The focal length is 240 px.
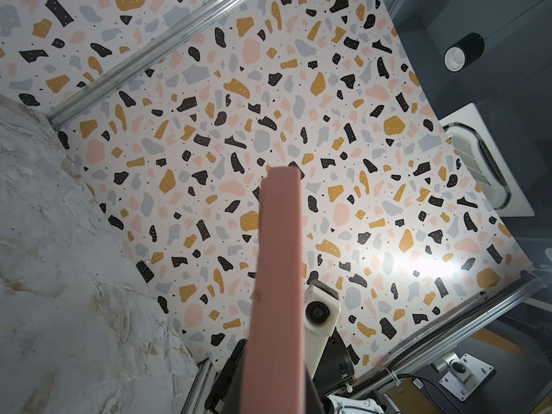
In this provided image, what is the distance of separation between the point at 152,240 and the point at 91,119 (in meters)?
0.348

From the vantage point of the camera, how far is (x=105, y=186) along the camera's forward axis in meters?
0.651

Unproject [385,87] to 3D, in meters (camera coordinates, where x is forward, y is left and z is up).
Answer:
(0.741, -0.320, 0.325)

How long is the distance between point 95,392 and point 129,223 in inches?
16.20

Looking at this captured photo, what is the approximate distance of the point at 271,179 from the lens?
82 mm

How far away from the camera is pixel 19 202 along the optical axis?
0.389 m

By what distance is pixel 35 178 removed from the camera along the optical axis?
446 millimetres

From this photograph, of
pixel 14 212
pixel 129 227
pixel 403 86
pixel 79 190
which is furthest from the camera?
pixel 403 86

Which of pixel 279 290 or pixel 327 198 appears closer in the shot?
pixel 279 290

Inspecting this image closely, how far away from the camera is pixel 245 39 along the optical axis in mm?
686

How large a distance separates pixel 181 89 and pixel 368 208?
0.618 m

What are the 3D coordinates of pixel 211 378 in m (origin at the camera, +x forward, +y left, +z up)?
(0.602, 0.169, -0.419)

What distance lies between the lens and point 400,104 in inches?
29.42

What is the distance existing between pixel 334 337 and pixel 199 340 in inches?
19.92

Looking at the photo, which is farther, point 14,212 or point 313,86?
point 313,86

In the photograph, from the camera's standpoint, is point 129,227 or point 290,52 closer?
point 129,227

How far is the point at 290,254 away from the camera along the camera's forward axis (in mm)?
64

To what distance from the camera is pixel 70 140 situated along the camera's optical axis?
0.647 metres

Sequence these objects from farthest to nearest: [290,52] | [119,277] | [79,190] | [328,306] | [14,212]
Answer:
[290,52]
[79,190]
[119,277]
[14,212]
[328,306]

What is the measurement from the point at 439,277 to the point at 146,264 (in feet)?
2.778

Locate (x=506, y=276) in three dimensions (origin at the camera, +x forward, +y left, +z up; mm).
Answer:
(725, -678, -194)

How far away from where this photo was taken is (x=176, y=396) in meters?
0.467

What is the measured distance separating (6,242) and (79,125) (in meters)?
0.431
